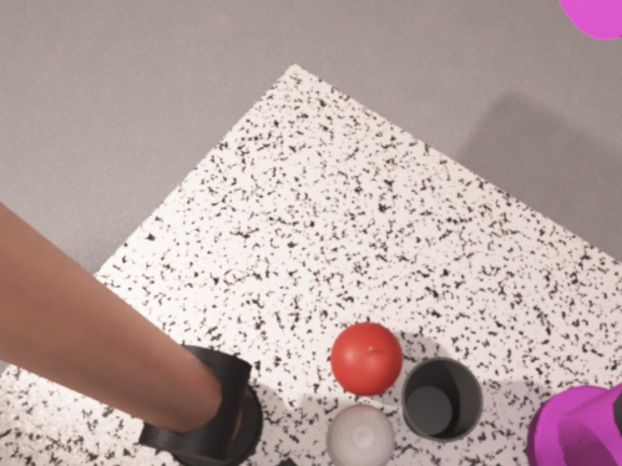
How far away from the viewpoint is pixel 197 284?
0.73 metres

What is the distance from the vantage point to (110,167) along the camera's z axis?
147.6cm

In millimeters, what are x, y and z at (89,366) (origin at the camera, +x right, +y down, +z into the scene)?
(-112, 67, 349)

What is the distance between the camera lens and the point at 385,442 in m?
0.61

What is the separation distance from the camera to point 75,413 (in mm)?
683

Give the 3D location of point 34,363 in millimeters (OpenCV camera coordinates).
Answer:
(-128, 60, 323)

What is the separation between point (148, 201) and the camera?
144.5cm

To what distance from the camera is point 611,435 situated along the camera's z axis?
1.660 feet

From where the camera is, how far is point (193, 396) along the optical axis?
47.4 centimetres

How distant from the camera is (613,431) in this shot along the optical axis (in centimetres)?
50.8
